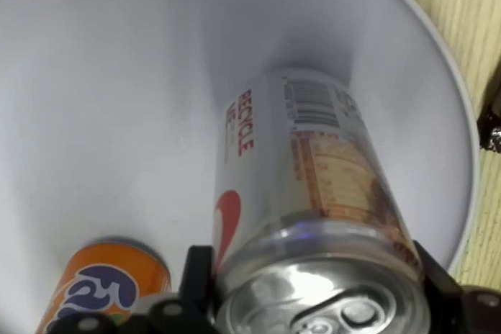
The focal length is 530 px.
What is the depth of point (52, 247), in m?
0.28
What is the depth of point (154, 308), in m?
0.12
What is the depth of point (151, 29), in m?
0.21
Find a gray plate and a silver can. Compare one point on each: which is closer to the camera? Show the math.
Gray plate: at (65, 129), depth ≈ 23.8 cm
Silver can: at (294, 193), depth ≈ 14.1 cm
Compare the depths: 14.1 < 23.8
Closer: silver can
